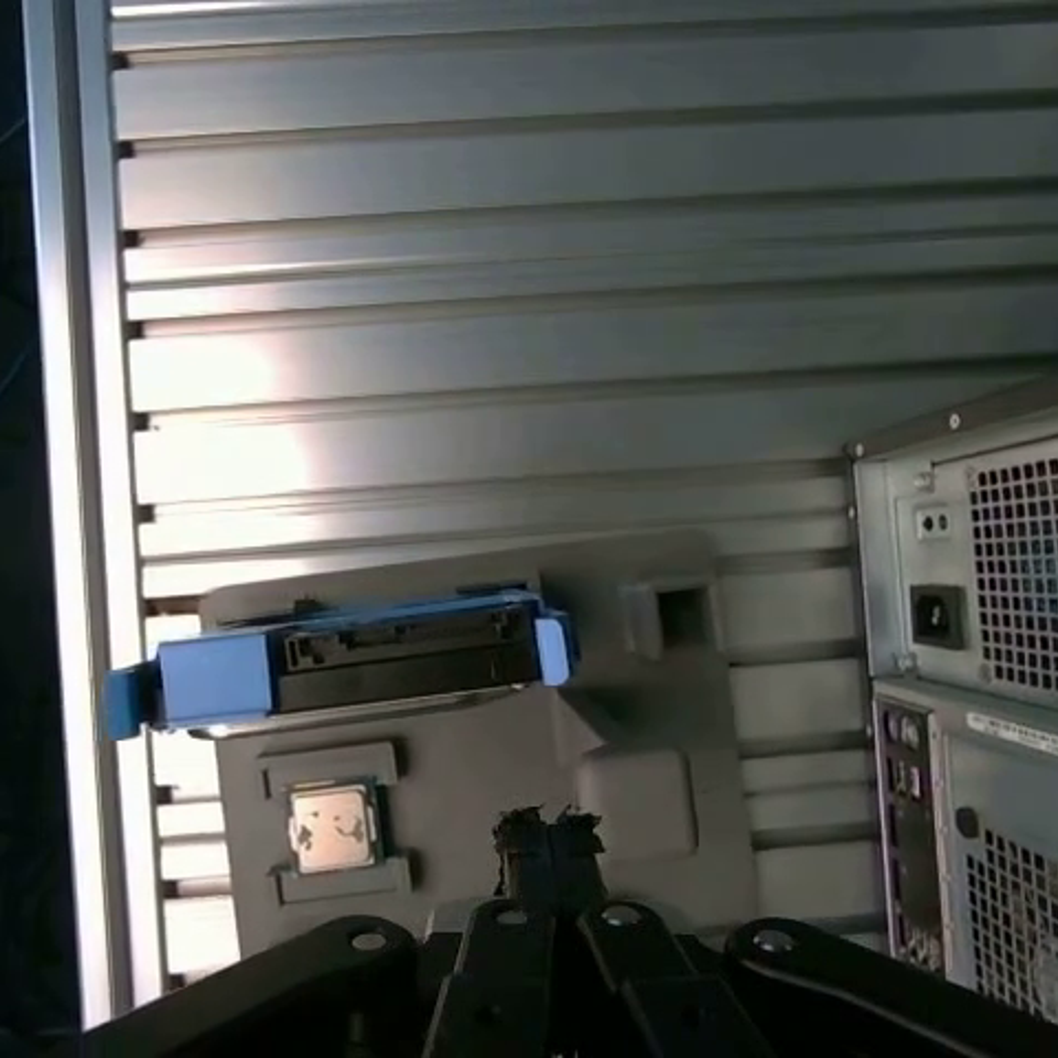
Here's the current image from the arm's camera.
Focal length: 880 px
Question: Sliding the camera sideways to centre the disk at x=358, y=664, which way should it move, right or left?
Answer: left

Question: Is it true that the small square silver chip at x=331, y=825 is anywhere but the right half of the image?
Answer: yes

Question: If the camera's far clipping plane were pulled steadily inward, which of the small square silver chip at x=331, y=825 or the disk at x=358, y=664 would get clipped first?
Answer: the small square silver chip

